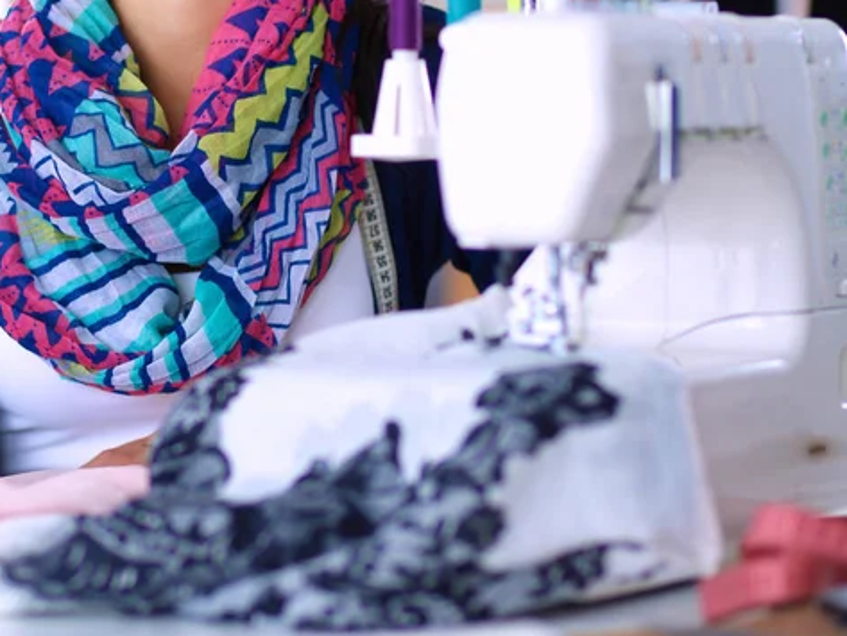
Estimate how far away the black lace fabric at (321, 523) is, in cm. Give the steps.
Edge pixels: (2, 564), (612, 548)
True span ≈ 27.6 cm
Apparent span = √((612 − 2)² + (564 − 548)²) = 610 px
Focal length ≈ 3310 px
Depth = focal length × true span / apparent span = 3310 × 27.6 / 610 = 149.8 cm
